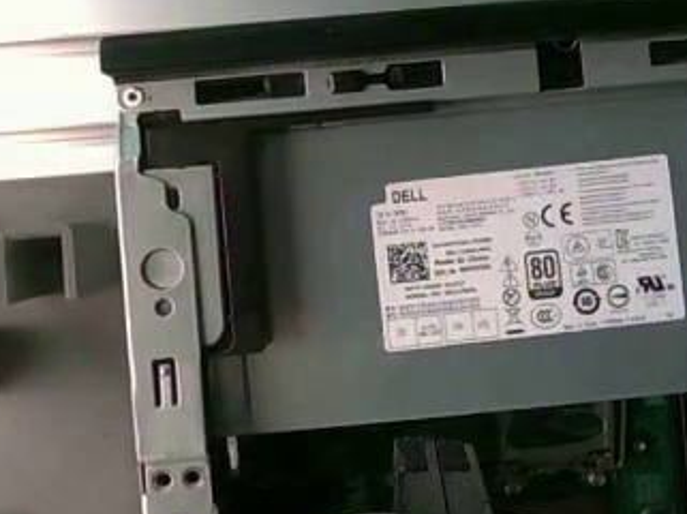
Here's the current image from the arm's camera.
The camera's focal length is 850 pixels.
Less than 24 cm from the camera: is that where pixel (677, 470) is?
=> No.
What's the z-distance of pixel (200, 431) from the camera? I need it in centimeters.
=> In this image, the depth of pixel (200, 431) is roughly 20.5 cm.
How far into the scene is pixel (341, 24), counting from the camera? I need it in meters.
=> Pixel (341, 24) lies at roughly 0.201 m from the camera.
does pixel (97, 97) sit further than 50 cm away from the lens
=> No.
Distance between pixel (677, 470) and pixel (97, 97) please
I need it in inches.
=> The 3D distance between pixel (677, 470) and pixel (97, 97) comes to 11.6 in.
